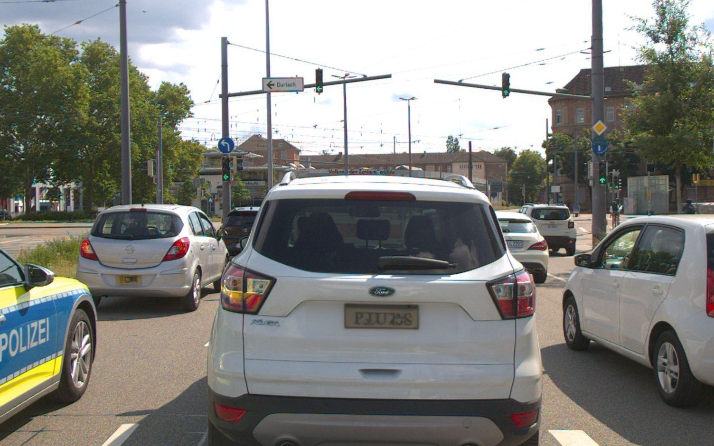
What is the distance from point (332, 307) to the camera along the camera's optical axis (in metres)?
3.34

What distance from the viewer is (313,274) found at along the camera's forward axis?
11.9ft

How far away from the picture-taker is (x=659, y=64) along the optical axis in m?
20.4

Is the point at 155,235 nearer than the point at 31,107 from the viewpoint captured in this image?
Yes

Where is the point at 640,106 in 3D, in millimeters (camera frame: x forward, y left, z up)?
(21482, -7929, 3099)

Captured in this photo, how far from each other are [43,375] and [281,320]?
7.43ft

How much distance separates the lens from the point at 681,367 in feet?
20.1

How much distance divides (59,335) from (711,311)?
474cm

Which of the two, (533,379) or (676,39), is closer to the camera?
(533,379)

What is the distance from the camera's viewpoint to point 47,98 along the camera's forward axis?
2980 inches

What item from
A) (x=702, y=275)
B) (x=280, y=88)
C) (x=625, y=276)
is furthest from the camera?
(x=280, y=88)

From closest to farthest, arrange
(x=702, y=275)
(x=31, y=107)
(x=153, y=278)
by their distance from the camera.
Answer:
(x=702, y=275) < (x=153, y=278) < (x=31, y=107)

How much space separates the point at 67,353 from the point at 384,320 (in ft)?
9.30

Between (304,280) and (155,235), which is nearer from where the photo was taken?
(304,280)

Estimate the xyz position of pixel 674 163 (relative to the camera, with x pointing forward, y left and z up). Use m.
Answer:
(20.74, -8.57, 1.53)

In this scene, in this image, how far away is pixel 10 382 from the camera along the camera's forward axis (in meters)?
4.54

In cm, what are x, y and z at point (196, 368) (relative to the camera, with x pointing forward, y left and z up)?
(718, 150, -130)

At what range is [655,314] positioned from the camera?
257 inches

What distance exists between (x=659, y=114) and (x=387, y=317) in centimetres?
1830

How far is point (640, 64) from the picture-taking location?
19.7m

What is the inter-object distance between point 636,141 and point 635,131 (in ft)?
1.98

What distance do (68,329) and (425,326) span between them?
10.0ft

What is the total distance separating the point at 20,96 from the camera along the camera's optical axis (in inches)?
3087
